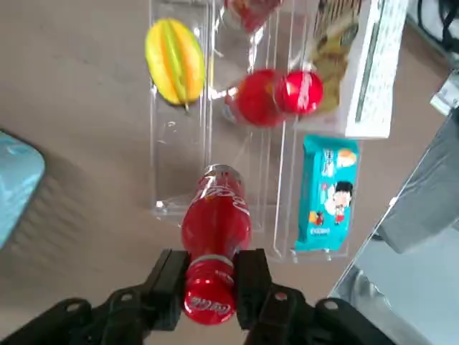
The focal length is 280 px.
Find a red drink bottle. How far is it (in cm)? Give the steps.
Pixel: (268, 96)
Endpoints: (273, 70), (273, 125)
Size in pixels = 125 - 70 = 55 px
Actual size ~ 4.3 cm
Distance from the camera = focal length * actual size / size in pixels = 280 * 4.3 / 55 = 21.9 cm
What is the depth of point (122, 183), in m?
0.416
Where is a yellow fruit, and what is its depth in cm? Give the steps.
Pixel: (174, 57)
Endpoints: (161, 19), (189, 102)
Size in pixels = sqrt((189 - 161)**2 + (102 - 19)**2) = 88 px
Actual size ~ 10.5 cm
Distance from the camera = focal length * actual size / size in pixels = 280 * 10.5 / 88 = 33.4 cm
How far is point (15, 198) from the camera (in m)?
0.330
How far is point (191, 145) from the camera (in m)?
0.424
